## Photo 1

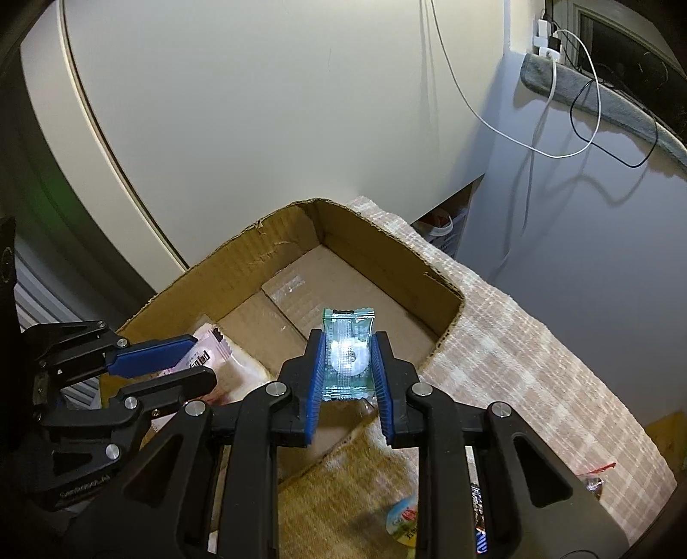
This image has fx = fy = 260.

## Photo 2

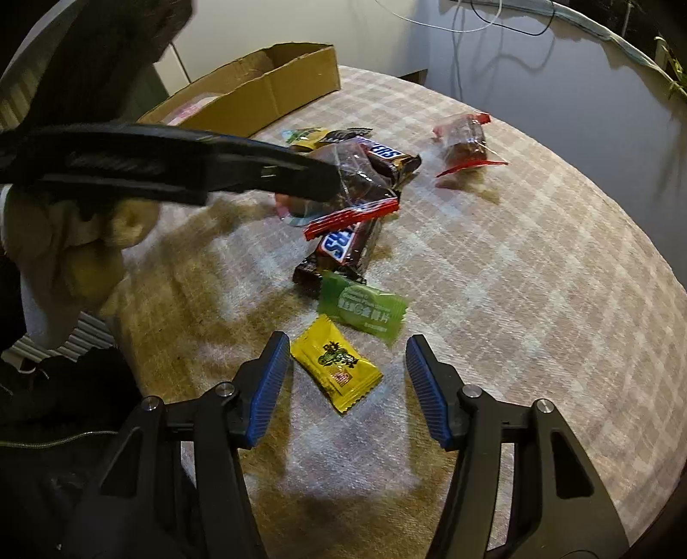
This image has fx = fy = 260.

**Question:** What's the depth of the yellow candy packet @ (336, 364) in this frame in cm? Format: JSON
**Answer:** {"answer_cm": 12.2}

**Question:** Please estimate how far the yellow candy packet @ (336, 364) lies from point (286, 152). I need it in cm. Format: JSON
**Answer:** {"answer_cm": 9.7}

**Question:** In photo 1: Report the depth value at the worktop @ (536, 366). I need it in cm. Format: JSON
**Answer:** {"answer_cm": 16.8}

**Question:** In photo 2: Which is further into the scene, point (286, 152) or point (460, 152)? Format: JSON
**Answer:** {"answer": "point (460, 152)"}

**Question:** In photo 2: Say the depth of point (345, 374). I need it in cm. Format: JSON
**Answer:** {"answer_cm": 11.9}

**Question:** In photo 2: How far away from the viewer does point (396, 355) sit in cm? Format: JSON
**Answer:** {"answer_cm": 12.9}

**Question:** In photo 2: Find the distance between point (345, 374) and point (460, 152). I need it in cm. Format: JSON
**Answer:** {"answer_cm": 16.9}

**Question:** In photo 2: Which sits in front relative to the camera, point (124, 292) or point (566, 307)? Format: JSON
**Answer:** {"answer": "point (566, 307)"}

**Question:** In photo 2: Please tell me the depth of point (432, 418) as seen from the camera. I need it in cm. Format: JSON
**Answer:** {"answer_cm": 7.2}

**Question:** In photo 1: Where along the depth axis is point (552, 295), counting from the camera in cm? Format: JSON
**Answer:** {"answer_cm": 54.7}

